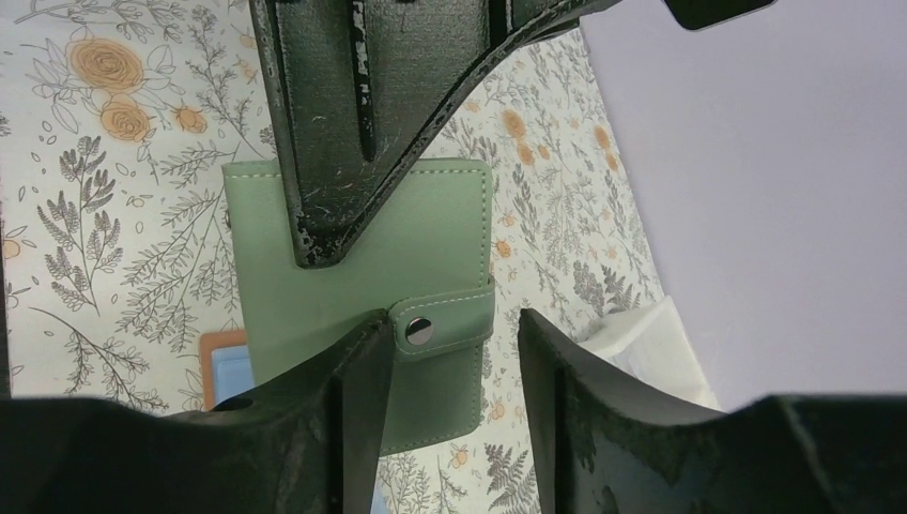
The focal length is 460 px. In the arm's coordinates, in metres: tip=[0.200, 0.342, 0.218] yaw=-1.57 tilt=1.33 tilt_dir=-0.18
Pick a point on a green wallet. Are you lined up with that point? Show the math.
Green wallet: pixel (411, 272)
Spot straight below the gripper: (454, 319)
Gap right in the image ≈ -0.017 m
Gap up in the image ≈ 0.012 m
Image right, in the arm's axes = (cos(yaw), sin(yaw)) = (cos(-1.57), sin(-1.57)) = (0.001, -1.000)
Image up, in the arm's axes = (-sin(yaw), cos(yaw)) = (1.000, 0.001)
Move = gap right × image right + gap up × image up = -0.017 × (0.001, -1.000) + 0.012 × (1.000, 0.001) = (0.012, 0.017) m
New position = tip + move = (0.200, 0.342) + (0.012, 0.017) = (0.212, 0.359) m
Distance to move = √(0.012² + 0.017²) = 0.021 m
Lined up (within 0.02 m)? 0.021 ≥ 0.02, so no
